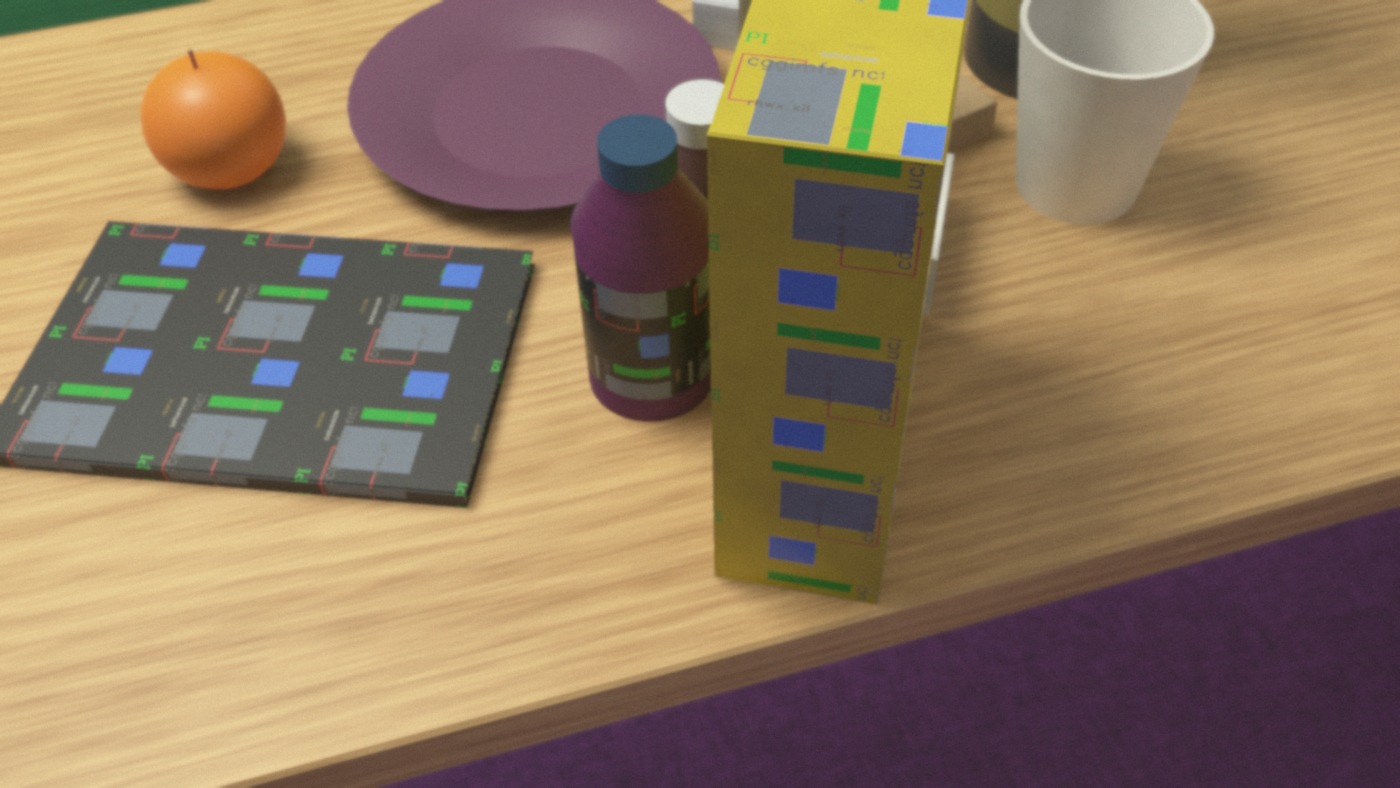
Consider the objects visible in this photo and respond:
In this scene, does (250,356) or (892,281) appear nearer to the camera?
(892,281)

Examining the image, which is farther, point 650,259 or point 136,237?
point 136,237

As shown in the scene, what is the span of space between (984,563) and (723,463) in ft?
0.416

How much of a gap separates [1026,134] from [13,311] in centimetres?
48.2

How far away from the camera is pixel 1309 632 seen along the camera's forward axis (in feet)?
5.241

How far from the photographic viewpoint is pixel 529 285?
65.1 centimetres

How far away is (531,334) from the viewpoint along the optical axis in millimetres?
631

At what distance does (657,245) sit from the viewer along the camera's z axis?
0.525 meters

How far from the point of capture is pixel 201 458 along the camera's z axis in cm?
57.5

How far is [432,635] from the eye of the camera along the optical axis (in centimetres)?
52.9

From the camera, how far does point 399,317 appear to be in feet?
2.055

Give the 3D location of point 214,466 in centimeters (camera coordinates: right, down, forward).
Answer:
(-20.1, 3.0, 57.2)

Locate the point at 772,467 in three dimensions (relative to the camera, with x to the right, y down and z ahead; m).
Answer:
(0.025, 0.026, 0.483)

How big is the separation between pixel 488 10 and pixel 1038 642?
108.7cm

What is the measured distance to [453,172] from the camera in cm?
69.1

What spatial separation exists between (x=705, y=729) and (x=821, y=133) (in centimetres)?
123.6

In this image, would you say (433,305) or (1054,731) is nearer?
(433,305)
